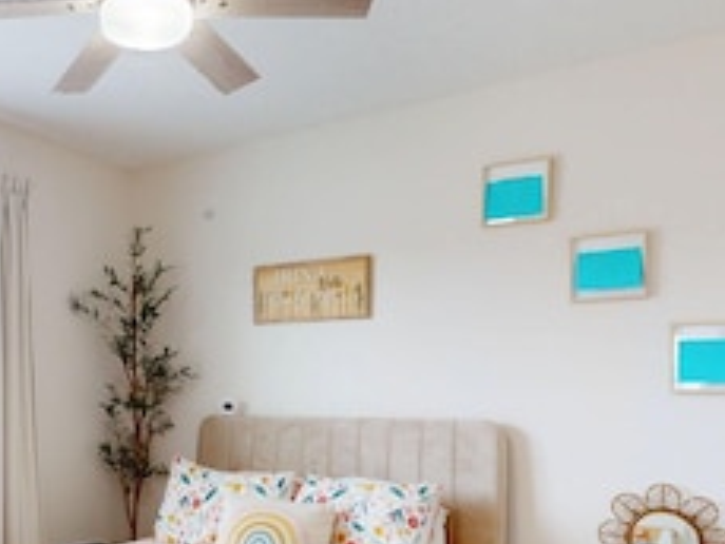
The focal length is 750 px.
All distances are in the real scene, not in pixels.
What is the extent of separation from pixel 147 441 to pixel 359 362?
1.32 m

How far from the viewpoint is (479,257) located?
3621 mm

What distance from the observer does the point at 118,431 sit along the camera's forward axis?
4028 mm

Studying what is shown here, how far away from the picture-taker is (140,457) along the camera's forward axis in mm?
3985

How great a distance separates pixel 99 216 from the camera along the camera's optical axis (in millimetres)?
4106

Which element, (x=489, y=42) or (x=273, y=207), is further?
(x=273, y=207)

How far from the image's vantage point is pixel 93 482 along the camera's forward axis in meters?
3.84

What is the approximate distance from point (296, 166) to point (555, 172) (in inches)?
47.5

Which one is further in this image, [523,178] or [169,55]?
[523,178]

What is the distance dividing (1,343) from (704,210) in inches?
114

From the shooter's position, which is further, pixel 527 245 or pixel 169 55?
pixel 527 245

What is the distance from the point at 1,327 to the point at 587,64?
2.71 metres

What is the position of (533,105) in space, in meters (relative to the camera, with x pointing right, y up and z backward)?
(0.63, 0.66, -3.62)

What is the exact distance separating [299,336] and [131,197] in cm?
139

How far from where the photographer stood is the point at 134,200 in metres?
4.39

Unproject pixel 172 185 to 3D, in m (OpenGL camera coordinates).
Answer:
(-1.11, 0.50, -4.30)

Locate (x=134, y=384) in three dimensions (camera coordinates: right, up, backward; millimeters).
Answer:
(-1292, -624, -4063)

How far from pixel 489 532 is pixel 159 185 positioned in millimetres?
2552

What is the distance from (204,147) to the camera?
4.15 meters

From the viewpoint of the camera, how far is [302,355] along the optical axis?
3882mm

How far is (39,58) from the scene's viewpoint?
2.92m
